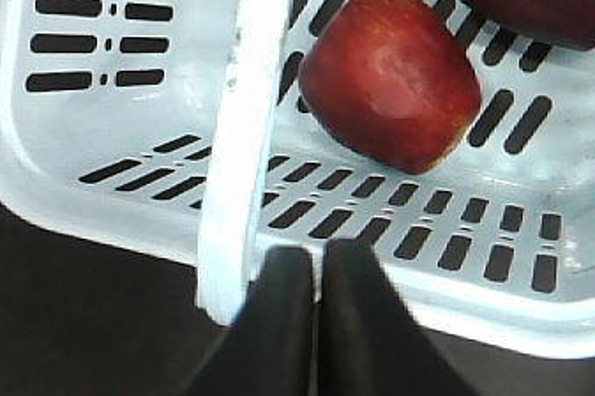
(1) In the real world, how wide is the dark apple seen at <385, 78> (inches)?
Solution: about 3.0 inches
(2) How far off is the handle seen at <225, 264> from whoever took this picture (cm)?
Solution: about 14.3 centimeters
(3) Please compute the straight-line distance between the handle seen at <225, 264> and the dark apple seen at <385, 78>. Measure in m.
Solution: about 0.227 meters
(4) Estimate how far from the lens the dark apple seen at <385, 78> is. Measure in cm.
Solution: about 36.3 centimeters
